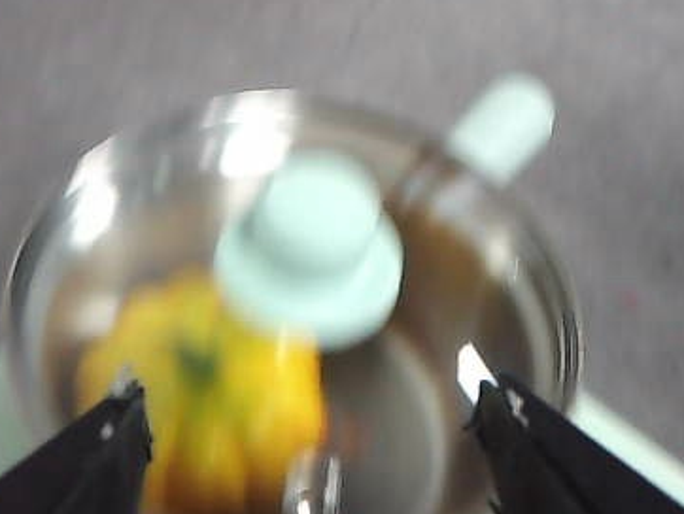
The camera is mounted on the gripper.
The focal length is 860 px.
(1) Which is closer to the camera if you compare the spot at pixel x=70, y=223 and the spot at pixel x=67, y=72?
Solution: the spot at pixel x=70, y=223
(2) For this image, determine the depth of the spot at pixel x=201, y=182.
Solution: 28.2 cm
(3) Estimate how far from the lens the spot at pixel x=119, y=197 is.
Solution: 26.2 cm
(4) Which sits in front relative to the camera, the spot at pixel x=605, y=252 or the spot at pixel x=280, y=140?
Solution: the spot at pixel x=280, y=140
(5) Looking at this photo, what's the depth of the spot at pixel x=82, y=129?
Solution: 46.2 cm
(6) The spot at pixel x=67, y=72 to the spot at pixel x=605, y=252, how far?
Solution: 31.6 cm
